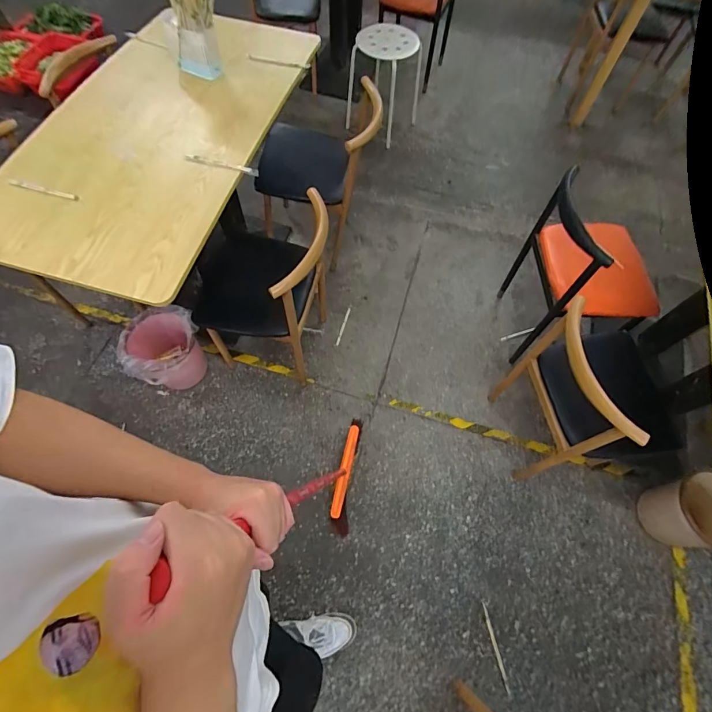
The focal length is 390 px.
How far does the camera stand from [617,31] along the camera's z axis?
6.178 ft

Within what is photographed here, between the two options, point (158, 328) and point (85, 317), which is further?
point (85, 317)

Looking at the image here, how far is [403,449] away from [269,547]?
1.096 meters

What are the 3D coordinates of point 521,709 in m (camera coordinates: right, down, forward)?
(0.472, 1.010, 1.121)

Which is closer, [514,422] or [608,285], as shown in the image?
[608,285]

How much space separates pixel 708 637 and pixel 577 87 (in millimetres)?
2579

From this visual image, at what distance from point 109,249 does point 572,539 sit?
164.2 centimetres

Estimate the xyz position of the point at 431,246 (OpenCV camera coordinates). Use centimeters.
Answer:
(35.6, -51.5, 184.2)

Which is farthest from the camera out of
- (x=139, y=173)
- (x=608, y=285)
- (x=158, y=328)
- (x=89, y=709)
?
(x=158, y=328)

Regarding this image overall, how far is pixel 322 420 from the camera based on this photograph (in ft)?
4.847

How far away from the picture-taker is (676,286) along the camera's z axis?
6.235ft

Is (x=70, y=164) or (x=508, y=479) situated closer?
(x=70, y=164)

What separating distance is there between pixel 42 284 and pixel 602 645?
2.399 metres

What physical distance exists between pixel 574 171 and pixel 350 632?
1523 mm

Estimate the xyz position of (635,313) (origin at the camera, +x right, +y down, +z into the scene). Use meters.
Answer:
(0.890, -0.137, 1.251)

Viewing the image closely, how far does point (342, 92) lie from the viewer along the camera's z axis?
207.5 centimetres

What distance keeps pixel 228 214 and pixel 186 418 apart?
79.2 cm

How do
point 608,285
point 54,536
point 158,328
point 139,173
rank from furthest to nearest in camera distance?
1. point 158,328
2. point 608,285
3. point 139,173
4. point 54,536

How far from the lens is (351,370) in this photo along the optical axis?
61.56 inches

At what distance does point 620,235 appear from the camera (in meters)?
1.343

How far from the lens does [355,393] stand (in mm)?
1520

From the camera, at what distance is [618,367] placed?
4.065 ft

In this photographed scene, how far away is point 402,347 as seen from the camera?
1.624 m
